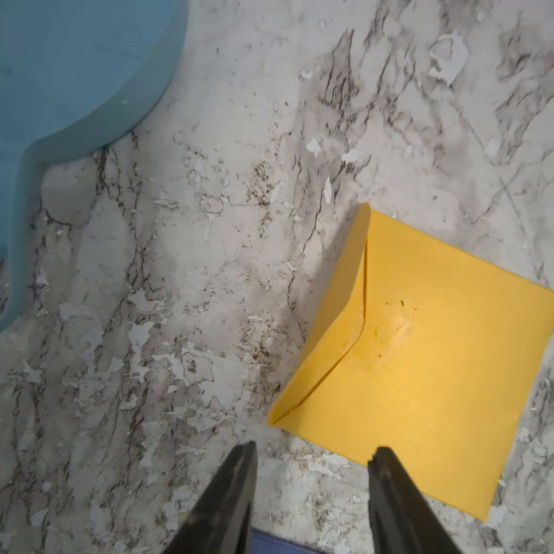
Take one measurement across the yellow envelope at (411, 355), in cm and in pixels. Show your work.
Real size: about 10.5 cm
Opposite edges: (317, 315), (524, 405)
Size in the image = sqrt((524 - 317)^2 + (405 - 315)^2) = 226 px
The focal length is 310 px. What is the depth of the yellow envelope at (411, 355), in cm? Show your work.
Depth = focal length * real size / size in the image = 310 * 10.5 / 226 = 14.4 cm
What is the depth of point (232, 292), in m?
0.15
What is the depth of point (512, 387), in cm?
14.6
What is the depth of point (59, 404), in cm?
15.0
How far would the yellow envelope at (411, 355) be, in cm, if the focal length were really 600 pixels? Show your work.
Depth = focal length * real size / size in the image = 600 * 10.5 / 226 = 27.9 cm
